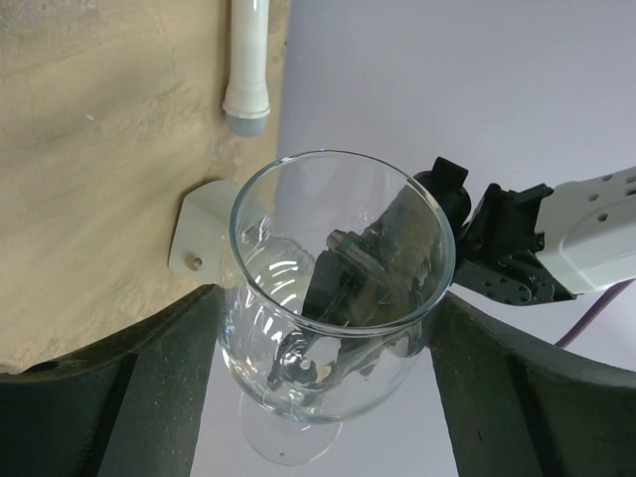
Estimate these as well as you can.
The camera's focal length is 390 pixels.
The vector from the surface at (441, 22) to the surface at (570, 258) has a length of 34.4 cm.
The vector from the surface at (140, 150) to the surface at (208, 135) has a length of 9.8 cm.
The vector from the surface at (252, 51) to the surface at (597, 129) has a length of 40.2 cm.
The camera sees the surface at (140, 150) at a depth of 33.3 cm.
The camera depth at the surface at (432, 127) is 54.4 cm.
The surface at (570, 258) is at a depth of 23.9 cm.
The surface at (208, 135) appears at a camera distance of 41.9 cm.
Looking at the surface at (252, 51) and the surface at (441, 22), what sits nearer the lens is the surface at (252, 51).
